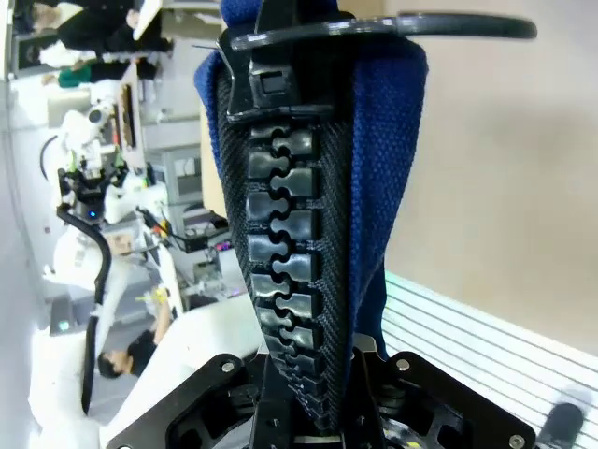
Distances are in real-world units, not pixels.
The distance from point x=206, y=338 to point x=320, y=134 is 53.3 centimetres.
The camera is separated from point x=320, y=134 by 6.8 centimetres.
When point x=502, y=224 and point x=275, y=111 are compared by camera distance, the farther is point x=502, y=224.
Weighing point x=41, y=140 against point x=409, y=61 for camera distance, the nearer is point x=409, y=61.
The image puts point x=16, y=265 at a depth of 354.1 centimetres.
The straight-line distance between point x=275, y=111 and point x=502, y=224 is 32.2 centimetres.
The camera is separated from point x=206, y=338 by 53.7 centimetres.
The distance separating point x=409, y=61 and point x=41, y=140 is roughly 586.4 centimetres.
